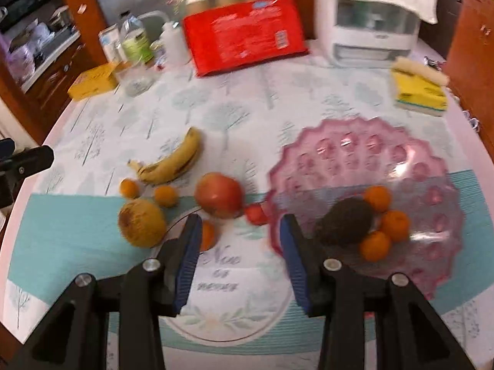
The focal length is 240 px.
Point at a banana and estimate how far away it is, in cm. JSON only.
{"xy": [183, 159], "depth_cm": 37.3}
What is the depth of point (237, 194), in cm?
29.8
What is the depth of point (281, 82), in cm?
50.3
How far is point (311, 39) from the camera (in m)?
0.627
